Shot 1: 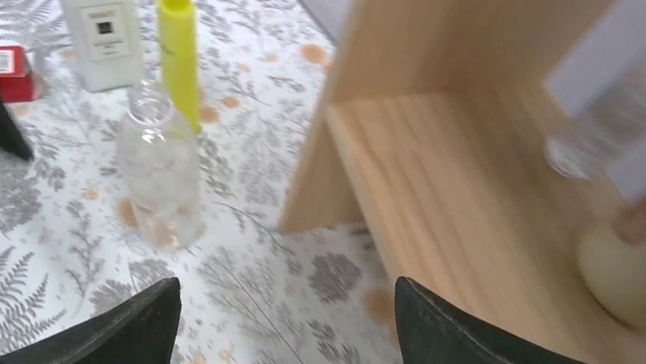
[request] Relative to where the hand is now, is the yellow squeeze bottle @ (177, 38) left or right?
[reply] Left.
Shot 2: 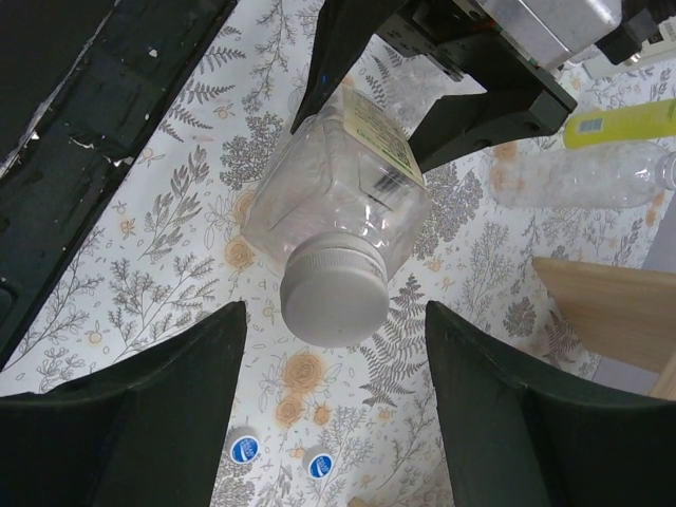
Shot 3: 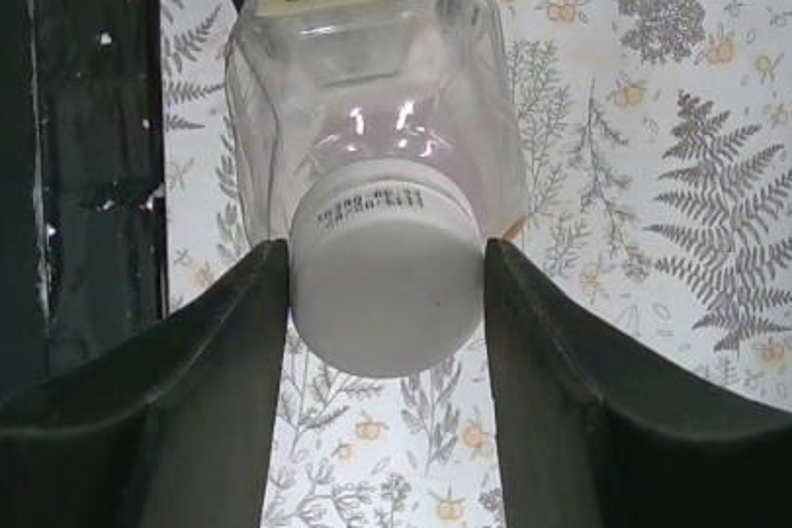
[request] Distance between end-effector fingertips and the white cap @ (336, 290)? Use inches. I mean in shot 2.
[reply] 0.3 in.
